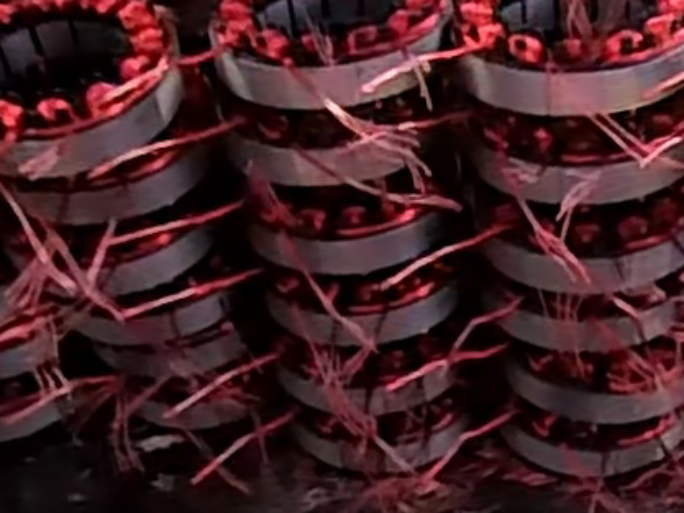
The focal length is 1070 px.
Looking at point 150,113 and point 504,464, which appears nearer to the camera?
point 150,113

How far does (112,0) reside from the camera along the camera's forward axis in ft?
1.361

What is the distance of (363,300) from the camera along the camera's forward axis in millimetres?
414

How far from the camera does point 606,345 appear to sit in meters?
0.395

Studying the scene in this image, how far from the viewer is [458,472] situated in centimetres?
45.9

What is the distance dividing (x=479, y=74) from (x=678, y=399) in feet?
0.491

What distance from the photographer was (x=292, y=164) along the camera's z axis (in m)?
0.392

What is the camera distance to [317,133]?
1.269ft

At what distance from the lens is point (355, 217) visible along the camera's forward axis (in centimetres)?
40.2

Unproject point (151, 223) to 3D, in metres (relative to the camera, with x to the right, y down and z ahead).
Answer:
(-0.071, -0.012, 0.414)

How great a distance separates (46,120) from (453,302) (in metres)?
0.166

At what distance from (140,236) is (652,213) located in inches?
7.51

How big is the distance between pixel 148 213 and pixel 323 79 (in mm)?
91

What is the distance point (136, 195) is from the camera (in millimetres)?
405

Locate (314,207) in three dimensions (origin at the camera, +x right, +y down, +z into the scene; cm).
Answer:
(-1.0, -1.8, 40.8)

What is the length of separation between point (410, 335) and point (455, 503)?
0.079m

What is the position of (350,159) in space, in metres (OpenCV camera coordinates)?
(0.003, -0.035, 0.390)

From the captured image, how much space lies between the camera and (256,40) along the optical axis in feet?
1.224

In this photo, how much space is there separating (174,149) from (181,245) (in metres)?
0.041
